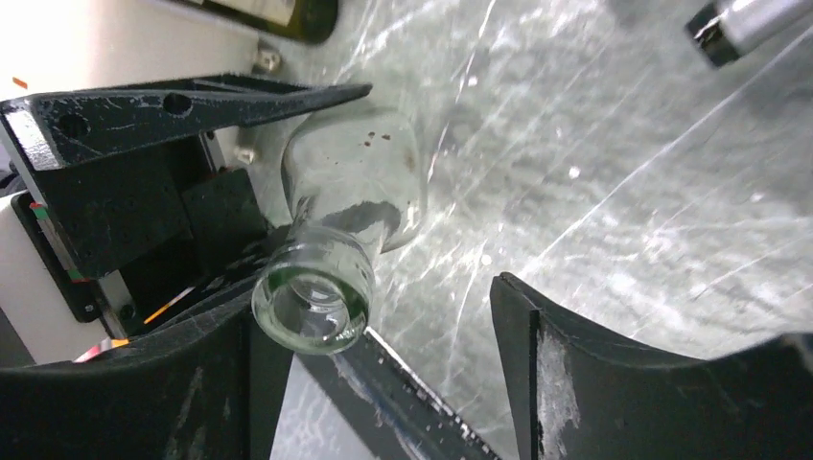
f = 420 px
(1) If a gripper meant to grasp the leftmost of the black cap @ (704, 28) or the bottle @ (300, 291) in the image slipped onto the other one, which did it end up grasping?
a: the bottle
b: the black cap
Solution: b: the black cap
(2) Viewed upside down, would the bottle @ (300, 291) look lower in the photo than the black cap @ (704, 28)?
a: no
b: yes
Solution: a: no
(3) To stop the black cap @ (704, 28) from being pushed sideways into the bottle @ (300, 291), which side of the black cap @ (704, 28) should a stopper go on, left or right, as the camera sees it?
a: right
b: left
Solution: b: left
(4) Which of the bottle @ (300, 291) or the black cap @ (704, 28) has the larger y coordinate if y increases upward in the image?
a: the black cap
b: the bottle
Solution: a: the black cap
